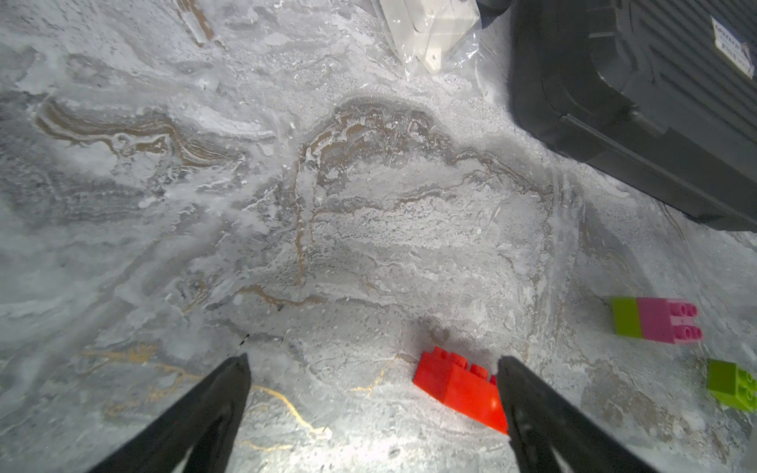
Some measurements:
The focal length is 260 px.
(1) Figure out whether the black case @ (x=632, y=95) lies left or right of the hand.
Solution: Right
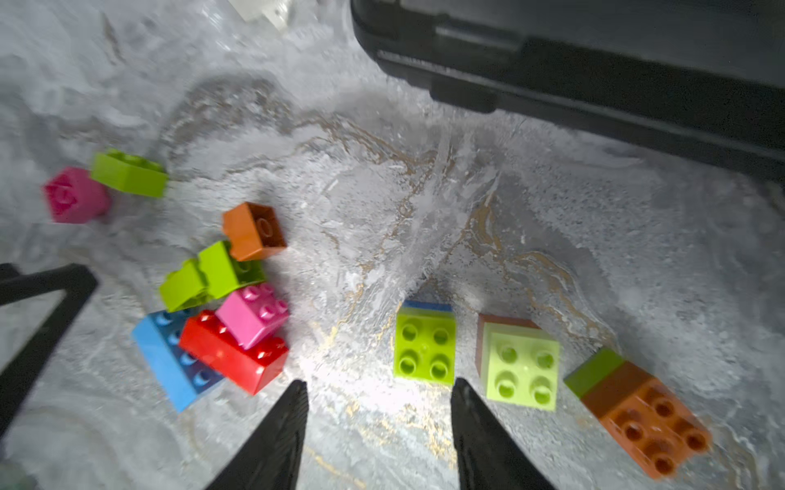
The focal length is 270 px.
(2) Figure out whether the blue brick @ (x=186, y=378) lies left or right of the hand.
Solution: Left
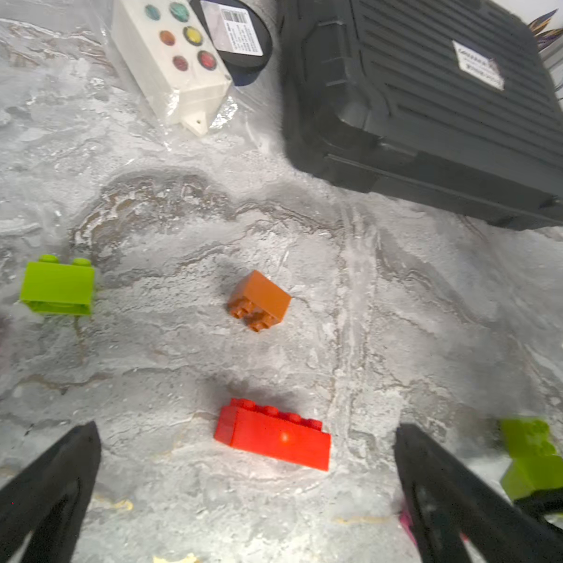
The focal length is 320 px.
(3) Figure out whether the lime green lego brick @ (x=533, y=474) lies left or right of the hand.
Solution: Right
